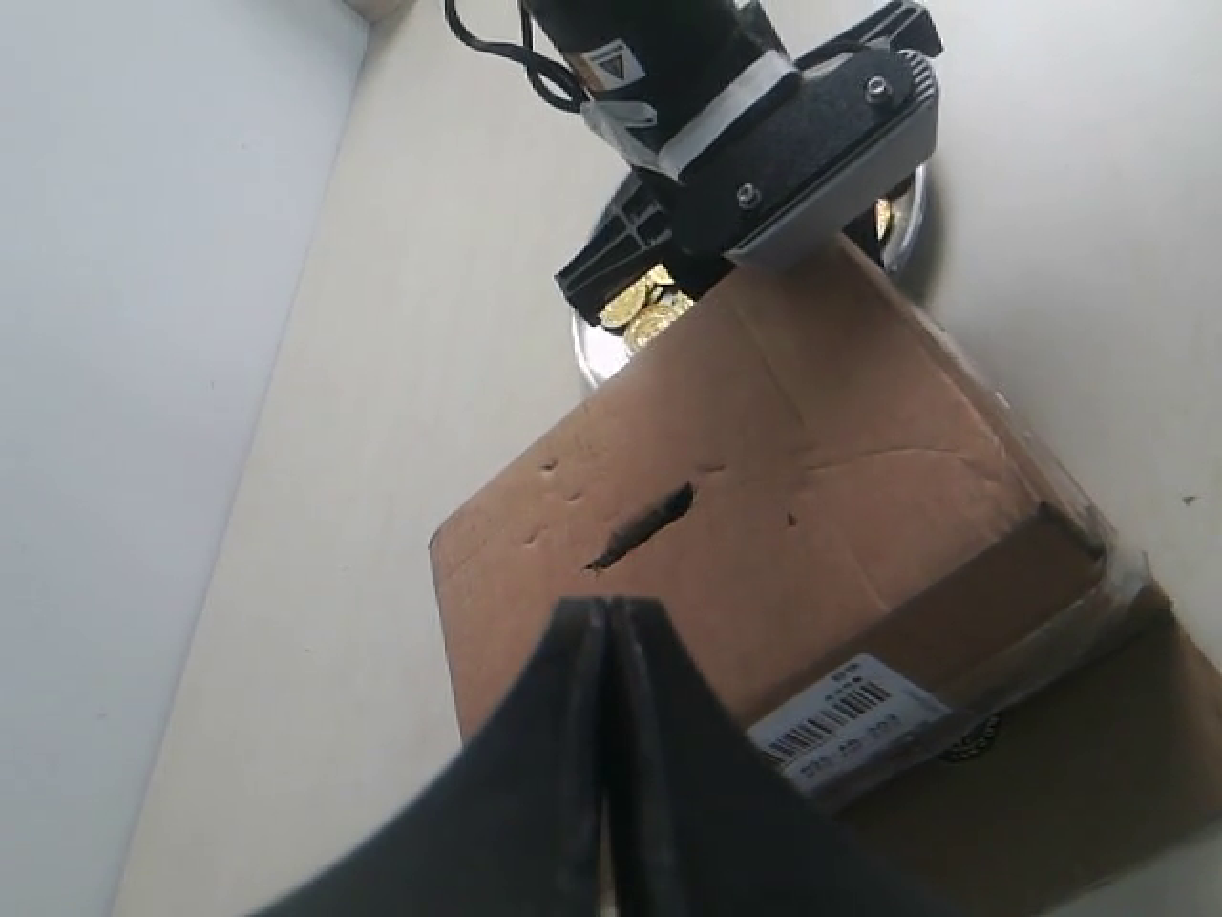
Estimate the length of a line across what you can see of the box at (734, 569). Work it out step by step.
True span ≈ 15.5 cm
Opposite edges: (588, 400), (903, 765)
Span in the image = √((903 - 588)² + (765 - 400)²) = 482 px
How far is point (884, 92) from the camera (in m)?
0.24
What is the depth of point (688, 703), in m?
0.09
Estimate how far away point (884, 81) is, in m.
0.24
